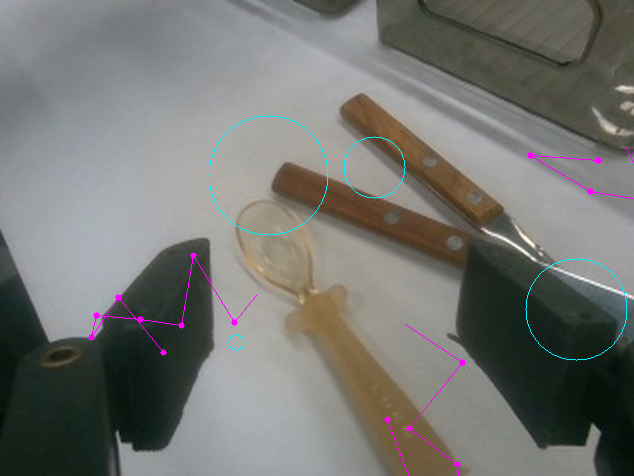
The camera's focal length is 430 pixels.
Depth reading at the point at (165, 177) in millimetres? 232 millimeters
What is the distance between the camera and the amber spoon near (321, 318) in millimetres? 165 millimeters
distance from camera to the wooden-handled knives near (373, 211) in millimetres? 186 millimeters
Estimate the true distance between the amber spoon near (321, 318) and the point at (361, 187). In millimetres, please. 72 millimeters
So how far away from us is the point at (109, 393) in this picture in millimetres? 61 millimeters
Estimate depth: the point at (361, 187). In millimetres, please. 207 millimeters
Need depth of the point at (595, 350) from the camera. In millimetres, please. 68 millimeters
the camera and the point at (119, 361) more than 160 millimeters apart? No
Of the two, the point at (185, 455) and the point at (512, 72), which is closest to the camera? The point at (185, 455)
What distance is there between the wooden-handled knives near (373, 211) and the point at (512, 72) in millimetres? 95 millimeters
